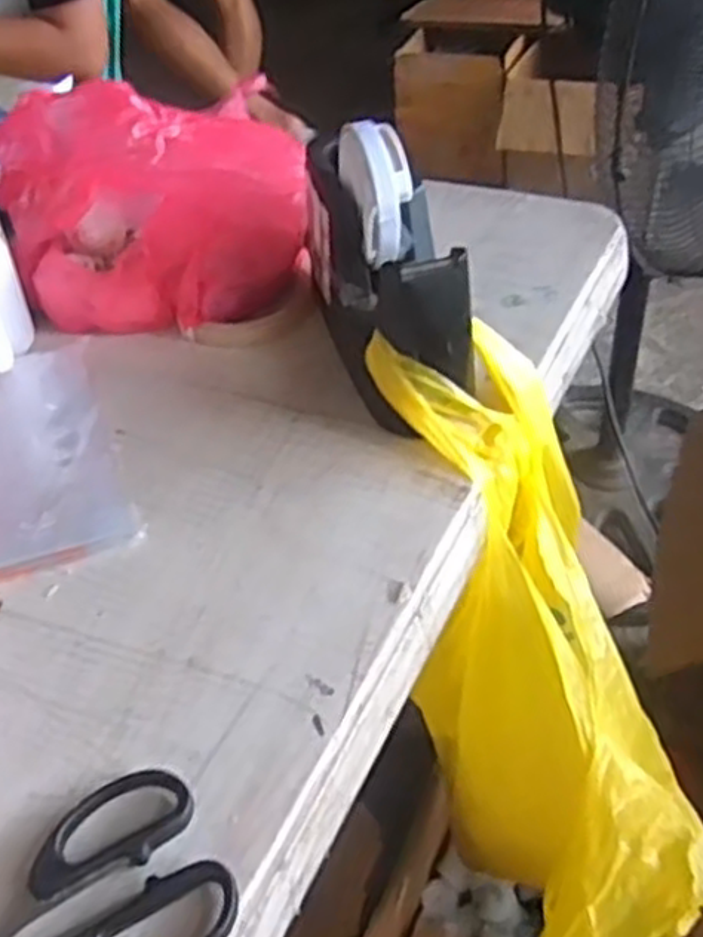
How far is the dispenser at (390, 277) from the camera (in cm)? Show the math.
Opposite edges: (346, 123), (470, 394)
Real size ~ 16.7 cm
Size in pixels = sqrt((470 - 346)**2 + (394 - 123)**2) = 298 px
Focal length ~ 960 px
Depth = focal length * real size / size in pixels = 960 * 16.7 / 298 = 53.8 cm
